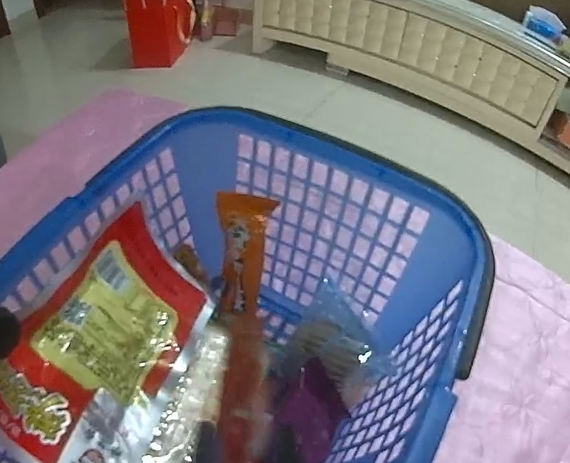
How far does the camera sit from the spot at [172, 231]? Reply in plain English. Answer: Estimated at 23.5 centimeters.
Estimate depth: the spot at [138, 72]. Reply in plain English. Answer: About 141.9 centimeters.
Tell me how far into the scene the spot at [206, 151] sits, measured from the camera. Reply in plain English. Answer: Roughly 22.4 centimeters from the viewpoint.
